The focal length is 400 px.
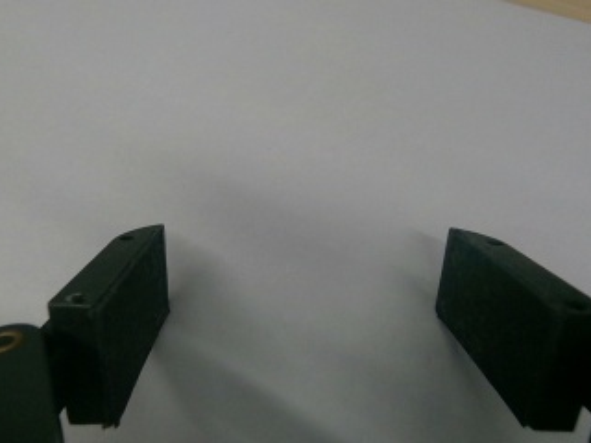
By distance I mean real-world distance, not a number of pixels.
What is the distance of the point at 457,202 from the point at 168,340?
0.299 feet

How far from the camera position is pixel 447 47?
0.537 ft

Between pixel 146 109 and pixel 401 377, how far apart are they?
11.4 cm

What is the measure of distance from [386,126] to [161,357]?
0.101m

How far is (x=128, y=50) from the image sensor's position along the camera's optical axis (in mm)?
151

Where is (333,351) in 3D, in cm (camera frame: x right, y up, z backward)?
(0.9, -3.2, -9.8)

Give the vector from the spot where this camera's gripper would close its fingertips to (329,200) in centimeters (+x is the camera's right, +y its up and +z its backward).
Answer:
(1.0, 1.3, -0.9)

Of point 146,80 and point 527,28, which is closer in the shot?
point 146,80

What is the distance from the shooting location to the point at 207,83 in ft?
0.473

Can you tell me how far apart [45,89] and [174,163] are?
6.1 centimetres

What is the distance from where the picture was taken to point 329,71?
152mm

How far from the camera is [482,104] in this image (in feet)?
0.483

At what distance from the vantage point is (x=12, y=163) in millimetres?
120

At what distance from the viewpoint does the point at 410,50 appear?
0.161m

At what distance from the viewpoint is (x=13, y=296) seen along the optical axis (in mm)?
98

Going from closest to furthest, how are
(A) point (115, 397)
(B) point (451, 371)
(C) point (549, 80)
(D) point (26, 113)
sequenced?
(A) point (115, 397)
(B) point (451, 371)
(D) point (26, 113)
(C) point (549, 80)

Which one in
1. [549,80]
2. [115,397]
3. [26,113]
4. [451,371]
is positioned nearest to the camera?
[115,397]

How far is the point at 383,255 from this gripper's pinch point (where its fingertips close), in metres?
0.024

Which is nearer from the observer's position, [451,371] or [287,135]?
[451,371]

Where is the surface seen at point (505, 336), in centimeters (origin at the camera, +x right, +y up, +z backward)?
(3.6, -2.0, -7.2)

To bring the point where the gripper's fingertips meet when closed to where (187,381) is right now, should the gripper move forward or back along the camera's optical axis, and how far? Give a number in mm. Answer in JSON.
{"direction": "back", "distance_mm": 21}

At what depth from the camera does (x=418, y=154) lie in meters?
0.133

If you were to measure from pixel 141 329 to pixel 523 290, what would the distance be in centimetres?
6.6

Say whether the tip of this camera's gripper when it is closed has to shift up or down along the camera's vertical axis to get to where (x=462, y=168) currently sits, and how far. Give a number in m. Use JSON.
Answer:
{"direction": "up", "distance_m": 0.023}

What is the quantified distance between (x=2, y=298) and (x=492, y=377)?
0.114 m

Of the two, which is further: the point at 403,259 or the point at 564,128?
the point at 564,128

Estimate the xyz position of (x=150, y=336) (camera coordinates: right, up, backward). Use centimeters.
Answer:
(-2.9, -2.3, -7.7)
